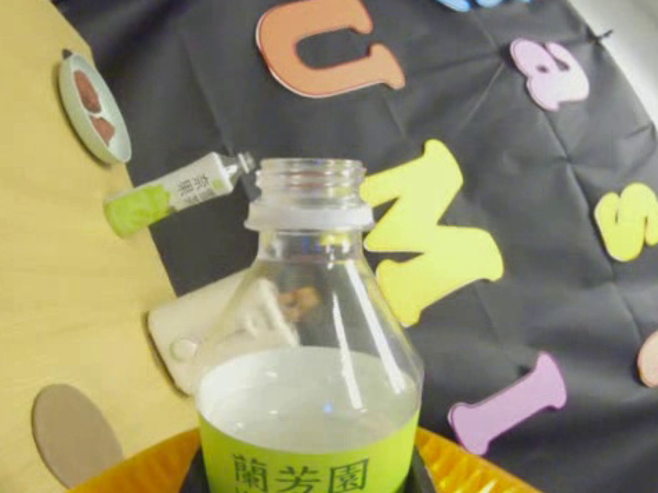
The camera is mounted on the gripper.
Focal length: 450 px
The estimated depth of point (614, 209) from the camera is 965 millimetres.
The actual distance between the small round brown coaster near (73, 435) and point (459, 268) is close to 789 millimetres.
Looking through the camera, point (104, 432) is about 310 millimetres away.
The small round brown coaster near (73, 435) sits 265 millimetres from the camera.
